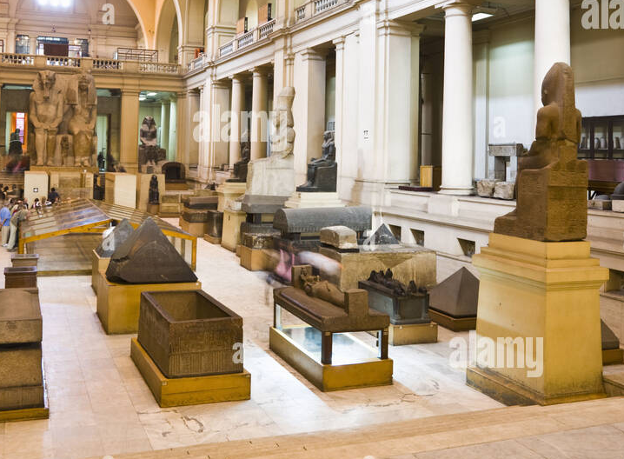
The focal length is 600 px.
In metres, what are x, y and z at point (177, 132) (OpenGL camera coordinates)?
(-7.28, 5.24, -31.54)

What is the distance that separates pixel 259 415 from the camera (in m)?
5.07

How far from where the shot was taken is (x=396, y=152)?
14.2 metres

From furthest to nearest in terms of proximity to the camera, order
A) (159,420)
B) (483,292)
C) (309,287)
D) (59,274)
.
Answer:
(59,274) > (309,287) > (483,292) > (159,420)

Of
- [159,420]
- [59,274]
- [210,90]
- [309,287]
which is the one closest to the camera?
[159,420]

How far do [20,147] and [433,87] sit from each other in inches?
818

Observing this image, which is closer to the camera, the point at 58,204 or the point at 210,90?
the point at 58,204

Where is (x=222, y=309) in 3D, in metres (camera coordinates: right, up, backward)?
(-0.87, -0.75, -5.79)

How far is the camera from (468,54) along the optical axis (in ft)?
40.6

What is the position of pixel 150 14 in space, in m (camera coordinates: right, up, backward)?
(-9.89, 13.20, -34.96)

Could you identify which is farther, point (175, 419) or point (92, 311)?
point (92, 311)

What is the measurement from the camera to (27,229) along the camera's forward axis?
32.9 feet

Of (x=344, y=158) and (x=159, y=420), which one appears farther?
(x=344, y=158)

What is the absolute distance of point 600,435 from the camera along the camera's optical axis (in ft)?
11.8

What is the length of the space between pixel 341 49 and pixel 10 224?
31.2ft

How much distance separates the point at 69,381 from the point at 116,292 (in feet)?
5.23

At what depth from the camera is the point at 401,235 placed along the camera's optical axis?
13268 mm

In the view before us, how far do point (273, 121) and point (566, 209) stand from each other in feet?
34.5

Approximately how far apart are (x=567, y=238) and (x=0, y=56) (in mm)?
29005

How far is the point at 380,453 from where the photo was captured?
3208 mm

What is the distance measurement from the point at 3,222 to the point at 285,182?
6292 millimetres

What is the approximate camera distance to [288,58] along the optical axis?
19160 millimetres

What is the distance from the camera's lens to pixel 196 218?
15.7 m
